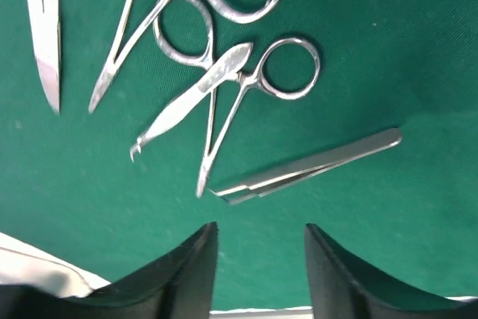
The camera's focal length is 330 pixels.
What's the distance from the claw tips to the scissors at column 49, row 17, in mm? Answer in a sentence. The separation between the fingertips and the scissors at column 49, row 17 measures 123 mm.
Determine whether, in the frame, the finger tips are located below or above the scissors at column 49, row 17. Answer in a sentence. In the frame, the finger tips are below the scissors at column 49, row 17.
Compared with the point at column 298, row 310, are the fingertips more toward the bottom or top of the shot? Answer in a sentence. The fingertips are nearer the top of the shot than the point at column 298, row 310.
